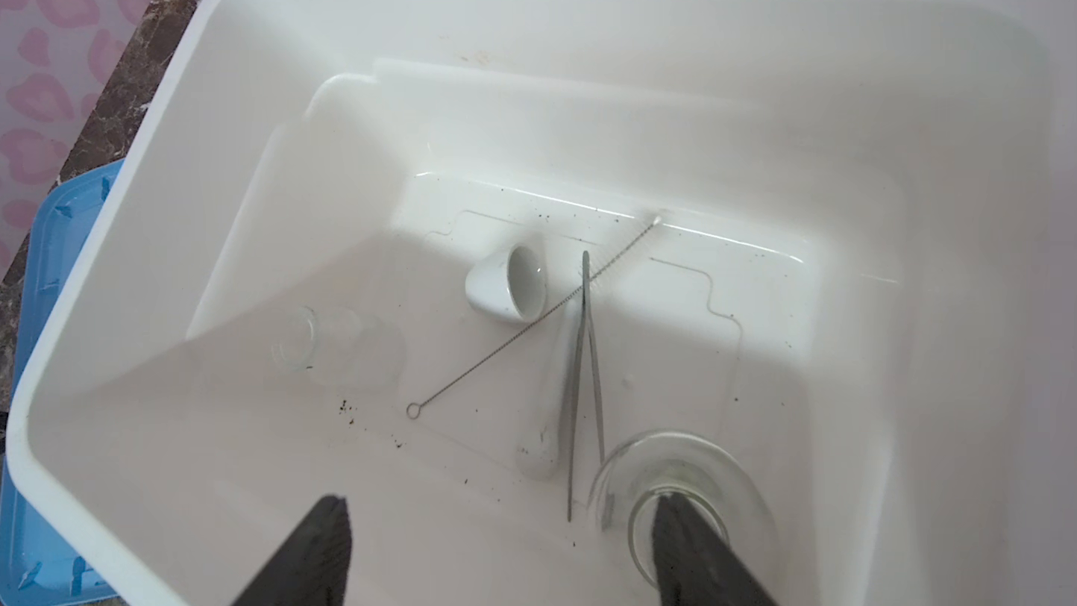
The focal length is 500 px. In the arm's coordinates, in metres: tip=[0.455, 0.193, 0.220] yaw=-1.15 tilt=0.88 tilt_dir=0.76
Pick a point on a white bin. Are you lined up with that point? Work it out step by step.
White bin: pixel (871, 125)
Going straight down, the gripper lands at: (617, 466)
Error right in the picture ≈ 0.104 m
Error up in the picture ≈ 0.106 m
Picture right, in the arm's axes = (cos(yaw), sin(yaw)) = (cos(-1.15), sin(-1.15)) = (0.408, -0.913)
Picture up, in the arm's axes = (-sin(yaw), cos(yaw)) = (0.913, 0.408)
Move = error right * picture right + error up * picture up = 0.104 * (0.408, -0.913) + 0.106 * (0.913, 0.408) = (0.139, -0.052) m
Target = tip + move = (0.455, 0.193) + (0.139, -0.052) = (0.594, 0.141) m
Distance to move = sqrt(0.139^2 + (-0.052)^2) = 0.148 m
Lined up (within 0.02 m)? 0.148 >= 0.02, so no
